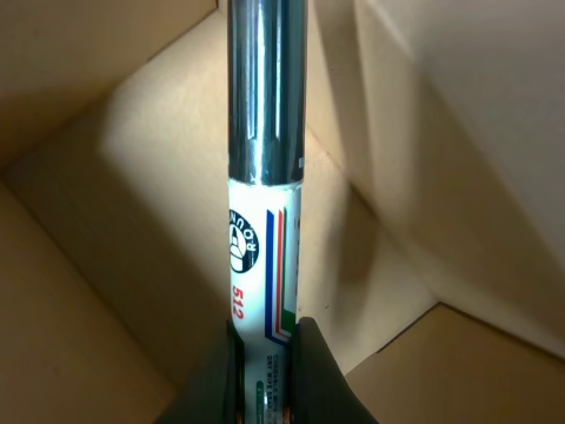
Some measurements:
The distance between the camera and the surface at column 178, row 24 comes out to 6.4 inches.
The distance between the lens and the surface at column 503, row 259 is 4.7 inches.
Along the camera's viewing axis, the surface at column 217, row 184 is 7.1 inches out.
